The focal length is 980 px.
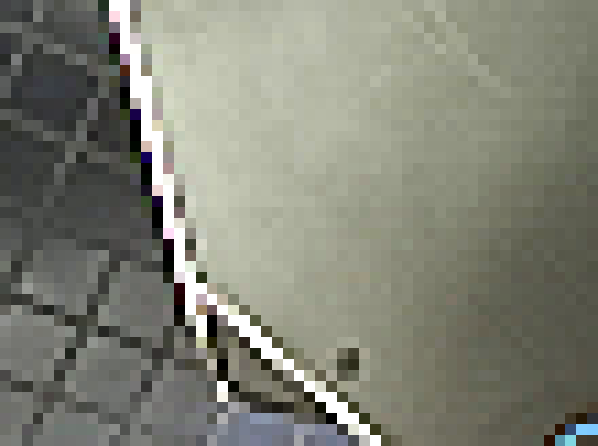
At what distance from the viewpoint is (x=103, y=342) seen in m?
0.66

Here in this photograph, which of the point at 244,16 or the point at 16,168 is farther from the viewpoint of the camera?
the point at 16,168

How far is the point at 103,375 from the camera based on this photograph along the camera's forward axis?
0.66m

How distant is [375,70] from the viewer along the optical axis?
0.35 m

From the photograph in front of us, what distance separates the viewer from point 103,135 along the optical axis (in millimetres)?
618

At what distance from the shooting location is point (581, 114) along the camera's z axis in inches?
13.69

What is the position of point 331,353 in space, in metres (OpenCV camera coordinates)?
(0.013, 0.047, 0.360)

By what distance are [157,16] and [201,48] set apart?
18mm

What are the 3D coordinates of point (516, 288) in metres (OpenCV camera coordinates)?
(0.079, 0.024, 0.353)

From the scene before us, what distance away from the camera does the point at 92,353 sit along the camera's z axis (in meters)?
0.66

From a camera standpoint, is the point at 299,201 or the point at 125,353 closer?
the point at 299,201

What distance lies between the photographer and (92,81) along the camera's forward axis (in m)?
0.61

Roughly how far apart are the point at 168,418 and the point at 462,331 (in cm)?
35.1

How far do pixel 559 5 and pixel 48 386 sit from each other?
439 millimetres

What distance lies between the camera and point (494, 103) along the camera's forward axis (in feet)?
1.15

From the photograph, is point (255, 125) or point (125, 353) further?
point (125, 353)

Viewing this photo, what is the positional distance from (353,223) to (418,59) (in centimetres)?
6.4

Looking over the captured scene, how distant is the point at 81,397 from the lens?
0.67 metres

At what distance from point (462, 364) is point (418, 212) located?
0.190 feet

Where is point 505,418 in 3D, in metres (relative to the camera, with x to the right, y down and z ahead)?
(0.075, 0.072, 0.355)

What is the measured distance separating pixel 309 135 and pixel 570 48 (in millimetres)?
101
